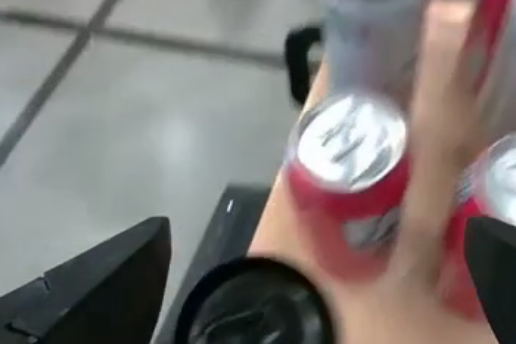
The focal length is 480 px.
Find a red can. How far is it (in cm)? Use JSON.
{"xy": [350, 164], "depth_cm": 21.7}
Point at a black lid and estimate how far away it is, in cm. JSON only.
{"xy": [254, 331], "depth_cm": 15.1}
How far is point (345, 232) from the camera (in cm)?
24.0
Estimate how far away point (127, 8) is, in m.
2.082
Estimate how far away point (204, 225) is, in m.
1.473
